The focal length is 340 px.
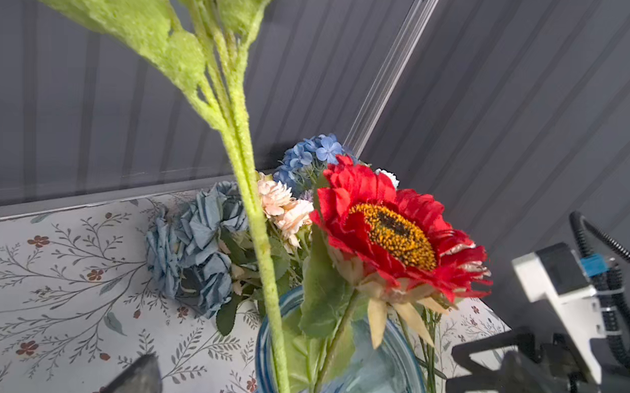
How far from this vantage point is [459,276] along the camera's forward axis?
0.15m

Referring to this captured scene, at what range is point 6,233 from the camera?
0.40 m

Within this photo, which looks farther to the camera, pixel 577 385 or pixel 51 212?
pixel 51 212

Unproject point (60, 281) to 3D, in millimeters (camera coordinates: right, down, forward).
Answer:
(-277, 86, 387)

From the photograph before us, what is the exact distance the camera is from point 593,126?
1.815 ft

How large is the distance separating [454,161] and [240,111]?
68.6 cm

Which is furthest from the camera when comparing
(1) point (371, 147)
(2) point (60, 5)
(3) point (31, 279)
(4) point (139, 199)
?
(1) point (371, 147)

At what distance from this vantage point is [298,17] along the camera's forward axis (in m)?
0.55

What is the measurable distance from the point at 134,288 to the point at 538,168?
0.68 metres

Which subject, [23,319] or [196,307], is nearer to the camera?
[23,319]

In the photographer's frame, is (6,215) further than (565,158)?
No

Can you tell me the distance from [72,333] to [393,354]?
0.33m

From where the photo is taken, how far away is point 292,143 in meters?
0.75

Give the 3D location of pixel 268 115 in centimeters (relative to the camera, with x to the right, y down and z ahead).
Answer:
(-8.6, -14.6, 64.6)

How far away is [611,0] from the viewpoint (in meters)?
0.51

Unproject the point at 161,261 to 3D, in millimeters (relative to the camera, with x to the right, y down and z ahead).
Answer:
(-159, 62, 366)

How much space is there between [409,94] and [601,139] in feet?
1.21

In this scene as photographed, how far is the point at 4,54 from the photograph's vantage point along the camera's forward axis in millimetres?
353

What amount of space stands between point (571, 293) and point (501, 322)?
479 millimetres

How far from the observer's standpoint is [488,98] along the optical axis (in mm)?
657

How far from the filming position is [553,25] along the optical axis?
565 millimetres

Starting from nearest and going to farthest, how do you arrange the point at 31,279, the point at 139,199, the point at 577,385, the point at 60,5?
the point at 60,5
the point at 577,385
the point at 31,279
the point at 139,199

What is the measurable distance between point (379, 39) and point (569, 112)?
383mm
